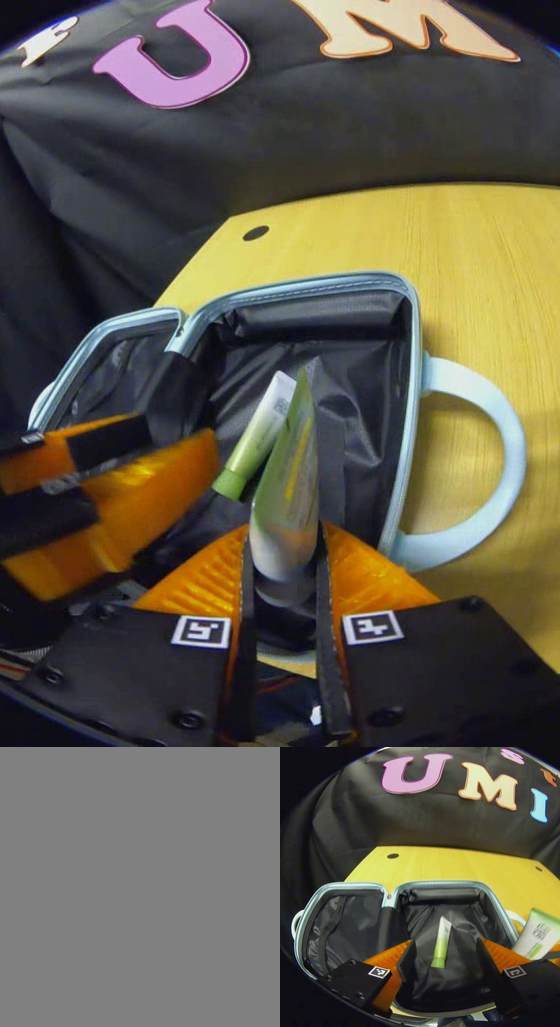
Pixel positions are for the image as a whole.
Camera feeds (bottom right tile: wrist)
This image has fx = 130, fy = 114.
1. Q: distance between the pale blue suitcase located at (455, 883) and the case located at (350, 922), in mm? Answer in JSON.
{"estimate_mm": 265}
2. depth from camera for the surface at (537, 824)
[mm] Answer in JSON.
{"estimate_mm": 393}
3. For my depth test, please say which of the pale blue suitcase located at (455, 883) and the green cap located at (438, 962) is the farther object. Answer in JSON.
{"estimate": "pale blue suitcase"}
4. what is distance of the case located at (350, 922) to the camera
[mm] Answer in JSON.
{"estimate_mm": 236}
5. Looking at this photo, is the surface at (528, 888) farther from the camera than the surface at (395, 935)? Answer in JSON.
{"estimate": true}
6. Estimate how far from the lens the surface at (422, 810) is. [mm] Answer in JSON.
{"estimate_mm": 477}
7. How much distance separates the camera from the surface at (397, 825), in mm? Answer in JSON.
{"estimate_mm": 544}
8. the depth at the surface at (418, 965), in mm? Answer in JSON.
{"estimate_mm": 181}
